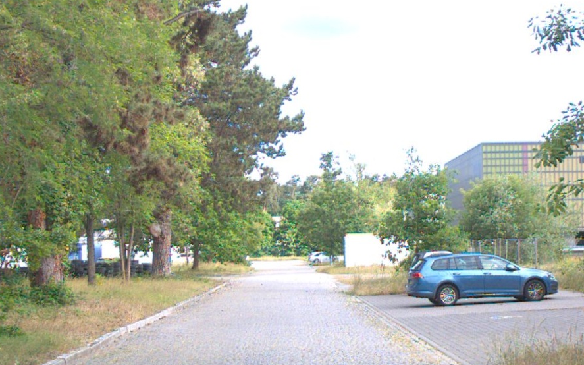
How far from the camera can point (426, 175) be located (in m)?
42.8

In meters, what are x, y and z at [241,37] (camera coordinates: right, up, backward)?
(-2.74, 7.39, -57.76)

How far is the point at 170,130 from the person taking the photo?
3788 centimetres

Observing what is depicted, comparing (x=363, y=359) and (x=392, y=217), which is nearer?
(x=363, y=359)

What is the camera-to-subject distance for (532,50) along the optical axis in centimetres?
1134

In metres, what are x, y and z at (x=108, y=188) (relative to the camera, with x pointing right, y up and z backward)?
(-6.83, -0.20, -39.71)

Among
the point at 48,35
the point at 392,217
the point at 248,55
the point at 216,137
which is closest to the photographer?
the point at 48,35

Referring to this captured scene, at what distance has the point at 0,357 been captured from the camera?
1477 cm

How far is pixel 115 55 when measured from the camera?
15.6 meters

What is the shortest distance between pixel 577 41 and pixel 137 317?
15852 mm

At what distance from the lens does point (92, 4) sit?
12614 mm

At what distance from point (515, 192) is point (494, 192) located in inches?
59.6

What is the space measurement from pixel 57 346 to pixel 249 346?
3109 mm

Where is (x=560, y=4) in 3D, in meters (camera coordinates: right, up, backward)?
(2.85, 1.79, -11.38)

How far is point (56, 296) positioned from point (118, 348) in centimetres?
663

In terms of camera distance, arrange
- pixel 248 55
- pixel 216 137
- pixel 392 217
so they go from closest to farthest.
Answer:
pixel 392 217
pixel 216 137
pixel 248 55

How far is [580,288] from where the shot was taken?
1388 inches

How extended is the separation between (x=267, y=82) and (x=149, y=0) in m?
40.4

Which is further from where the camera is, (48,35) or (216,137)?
(216,137)

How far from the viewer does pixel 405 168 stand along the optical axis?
43.6 meters

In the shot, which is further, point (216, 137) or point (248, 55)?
point (248, 55)

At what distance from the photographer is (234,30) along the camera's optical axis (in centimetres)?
5446

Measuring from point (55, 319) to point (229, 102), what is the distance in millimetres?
25730
